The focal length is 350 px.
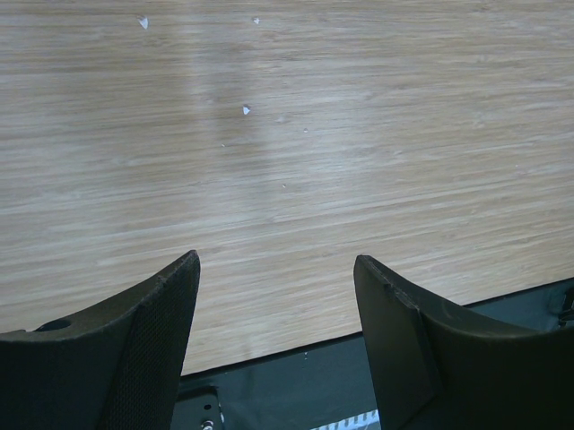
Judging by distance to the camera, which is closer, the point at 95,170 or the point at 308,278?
the point at 95,170

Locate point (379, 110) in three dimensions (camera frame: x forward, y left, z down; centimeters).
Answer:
(26.1, -6.8, -7.9)

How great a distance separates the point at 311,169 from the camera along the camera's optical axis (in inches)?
10.33

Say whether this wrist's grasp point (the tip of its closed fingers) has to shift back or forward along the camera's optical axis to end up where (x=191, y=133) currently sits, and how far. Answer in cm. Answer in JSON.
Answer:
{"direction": "forward", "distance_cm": 8.0}

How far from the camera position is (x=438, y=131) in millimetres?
282

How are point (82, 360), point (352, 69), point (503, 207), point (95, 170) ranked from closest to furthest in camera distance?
1. point (82, 360)
2. point (95, 170)
3. point (352, 69)
4. point (503, 207)

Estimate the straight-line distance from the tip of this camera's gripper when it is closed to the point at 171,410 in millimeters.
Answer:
67

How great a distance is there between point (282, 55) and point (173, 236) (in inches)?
5.66

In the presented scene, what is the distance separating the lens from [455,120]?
0.928 feet

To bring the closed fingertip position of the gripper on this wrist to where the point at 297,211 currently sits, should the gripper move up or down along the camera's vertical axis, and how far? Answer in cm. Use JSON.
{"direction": "up", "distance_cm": 2.2}

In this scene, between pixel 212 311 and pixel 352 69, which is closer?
pixel 352 69

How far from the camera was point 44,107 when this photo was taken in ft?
0.657

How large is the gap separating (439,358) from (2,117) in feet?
0.803

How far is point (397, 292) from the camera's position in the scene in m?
0.100

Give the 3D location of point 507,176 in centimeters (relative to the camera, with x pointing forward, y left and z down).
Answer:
(32.0, -20.1, -3.8)

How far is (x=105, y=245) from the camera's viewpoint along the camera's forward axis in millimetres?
239

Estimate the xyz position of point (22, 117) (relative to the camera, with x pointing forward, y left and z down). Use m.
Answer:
(0.199, 0.152, -0.057)

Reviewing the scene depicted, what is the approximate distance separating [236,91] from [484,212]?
0.827 ft

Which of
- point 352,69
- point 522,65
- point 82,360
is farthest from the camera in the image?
point 522,65

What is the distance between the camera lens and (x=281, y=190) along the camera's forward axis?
262mm

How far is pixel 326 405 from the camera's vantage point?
357 millimetres

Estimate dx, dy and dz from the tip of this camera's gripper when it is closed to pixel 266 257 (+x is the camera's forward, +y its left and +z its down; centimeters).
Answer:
(12.9, 1.3, 1.4)

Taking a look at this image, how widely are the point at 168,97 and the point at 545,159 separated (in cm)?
33.4

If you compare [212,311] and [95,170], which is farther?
[212,311]

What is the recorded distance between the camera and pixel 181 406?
11.91 inches

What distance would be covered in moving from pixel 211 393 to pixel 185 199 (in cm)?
18.0
